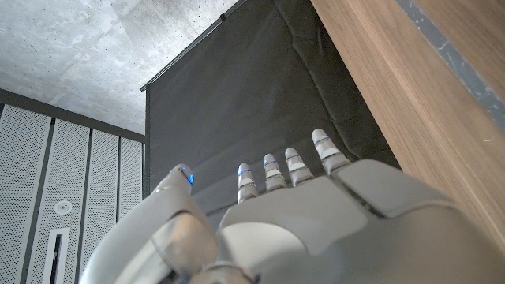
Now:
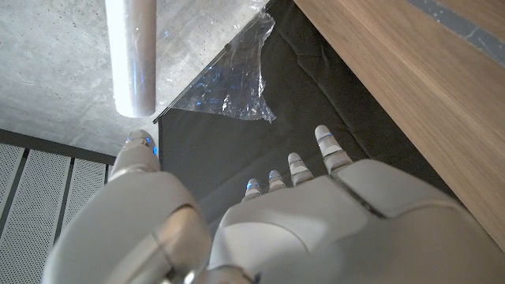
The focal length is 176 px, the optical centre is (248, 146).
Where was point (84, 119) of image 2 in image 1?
[65, 78]
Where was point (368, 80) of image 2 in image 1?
[357, 73]
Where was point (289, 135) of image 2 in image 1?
[276, 119]
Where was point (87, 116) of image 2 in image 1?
[69, 75]
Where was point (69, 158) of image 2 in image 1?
[49, 118]
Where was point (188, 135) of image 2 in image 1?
[176, 107]
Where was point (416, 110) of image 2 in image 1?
[392, 109]
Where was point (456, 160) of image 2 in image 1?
[416, 160]
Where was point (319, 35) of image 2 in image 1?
[317, 18]
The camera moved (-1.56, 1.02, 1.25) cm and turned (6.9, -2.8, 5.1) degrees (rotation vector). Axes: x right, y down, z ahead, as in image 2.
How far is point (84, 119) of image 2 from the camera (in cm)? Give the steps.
Same point in image 1: (65, 78)
Lens distortion: small, but non-square pixels can throw off triangulation
Depth by eye ≈ 103.9 cm
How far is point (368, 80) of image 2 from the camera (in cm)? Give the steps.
Same point in image 1: (357, 73)
Lens distortion: small, but non-square pixels can throw off triangulation
Depth by eye ≈ 42.3 cm
